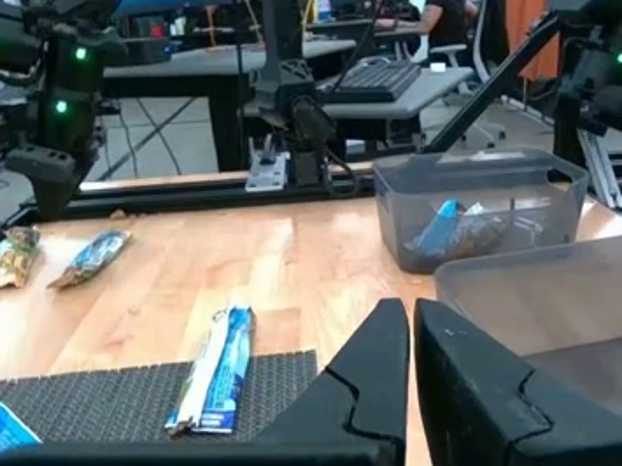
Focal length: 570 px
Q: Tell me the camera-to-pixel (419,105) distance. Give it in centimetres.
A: 99.1
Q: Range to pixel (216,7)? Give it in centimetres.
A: 152.4
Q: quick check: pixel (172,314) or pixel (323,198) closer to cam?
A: pixel (172,314)
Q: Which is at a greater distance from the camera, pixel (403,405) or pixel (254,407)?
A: pixel (254,407)
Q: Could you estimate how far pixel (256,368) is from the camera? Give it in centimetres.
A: 41.4
